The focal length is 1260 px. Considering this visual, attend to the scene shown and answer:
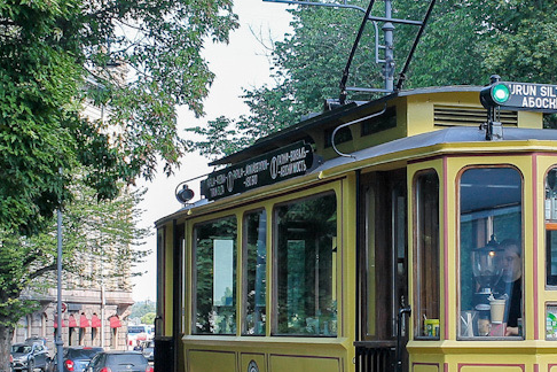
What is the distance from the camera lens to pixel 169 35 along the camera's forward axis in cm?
2237

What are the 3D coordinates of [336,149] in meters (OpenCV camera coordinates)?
(0.42, -0.26, 9.05)

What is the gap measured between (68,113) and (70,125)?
0.21 meters

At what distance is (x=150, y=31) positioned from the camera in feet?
72.9

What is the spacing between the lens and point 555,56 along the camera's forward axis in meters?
25.7

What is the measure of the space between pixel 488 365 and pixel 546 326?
0.41 metres

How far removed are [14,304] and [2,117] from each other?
2710 cm

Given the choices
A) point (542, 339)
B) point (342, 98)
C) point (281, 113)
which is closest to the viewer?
point (542, 339)

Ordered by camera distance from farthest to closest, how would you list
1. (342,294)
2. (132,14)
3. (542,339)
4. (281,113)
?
(281,113) → (132,14) → (342,294) → (542,339)

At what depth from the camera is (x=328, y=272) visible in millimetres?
8824

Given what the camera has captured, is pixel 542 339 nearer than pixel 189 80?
Yes

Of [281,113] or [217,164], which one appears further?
[281,113]

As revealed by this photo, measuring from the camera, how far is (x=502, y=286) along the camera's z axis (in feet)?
24.3

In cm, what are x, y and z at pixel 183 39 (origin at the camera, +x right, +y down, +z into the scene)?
(-162, -254, 2226)

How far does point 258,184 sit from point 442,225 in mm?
2909

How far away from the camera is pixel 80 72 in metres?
13.5

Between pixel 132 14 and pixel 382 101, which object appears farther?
pixel 132 14

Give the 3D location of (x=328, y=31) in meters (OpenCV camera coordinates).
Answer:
(1.60, -4.90, 40.18)

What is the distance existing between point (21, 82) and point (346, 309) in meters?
4.14

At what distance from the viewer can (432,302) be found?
7641 mm

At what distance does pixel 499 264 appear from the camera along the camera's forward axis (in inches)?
293

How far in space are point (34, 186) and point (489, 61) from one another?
15973mm

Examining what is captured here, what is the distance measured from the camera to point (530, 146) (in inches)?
291
